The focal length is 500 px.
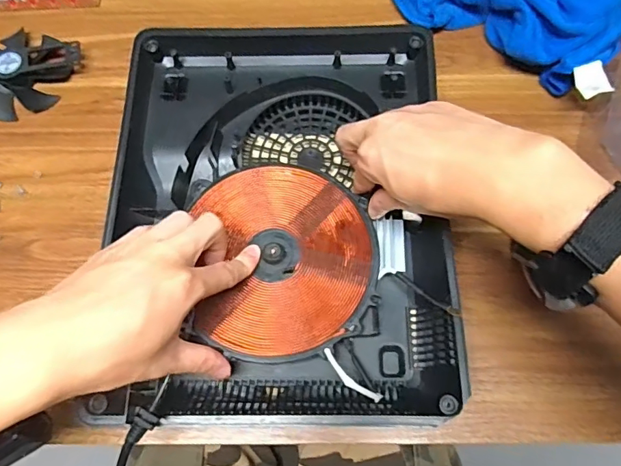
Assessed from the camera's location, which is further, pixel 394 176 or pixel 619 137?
pixel 619 137

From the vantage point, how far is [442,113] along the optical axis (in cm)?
32.3

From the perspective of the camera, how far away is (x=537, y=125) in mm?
480

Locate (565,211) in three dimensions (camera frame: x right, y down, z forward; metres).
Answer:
(0.130, -0.011, 0.254)

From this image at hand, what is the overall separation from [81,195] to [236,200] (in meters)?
0.172

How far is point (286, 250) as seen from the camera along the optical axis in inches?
15.20

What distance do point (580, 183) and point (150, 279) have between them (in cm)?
24.2

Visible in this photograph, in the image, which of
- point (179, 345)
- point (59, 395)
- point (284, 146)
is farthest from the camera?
point (284, 146)

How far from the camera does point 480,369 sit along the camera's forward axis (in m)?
0.402

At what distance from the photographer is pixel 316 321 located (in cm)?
36.8

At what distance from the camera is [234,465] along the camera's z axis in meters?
0.554

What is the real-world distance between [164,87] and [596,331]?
1.396ft

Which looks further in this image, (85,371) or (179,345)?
(179,345)

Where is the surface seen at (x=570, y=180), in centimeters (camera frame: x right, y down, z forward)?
(13.4, -2.7, 25.6)

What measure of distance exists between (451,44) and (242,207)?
11.43 inches

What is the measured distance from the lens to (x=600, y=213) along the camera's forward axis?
24.4 cm

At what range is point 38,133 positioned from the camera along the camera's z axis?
1.604 ft

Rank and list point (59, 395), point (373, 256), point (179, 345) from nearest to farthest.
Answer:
point (59, 395), point (179, 345), point (373, 256)

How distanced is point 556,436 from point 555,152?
0.242 meters

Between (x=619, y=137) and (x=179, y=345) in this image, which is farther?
(x=619, y=137)

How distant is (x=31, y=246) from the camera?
1.475ft

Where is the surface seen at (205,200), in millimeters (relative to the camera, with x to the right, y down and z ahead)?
(-85, -26, 400)

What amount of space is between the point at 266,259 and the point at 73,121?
0.264m
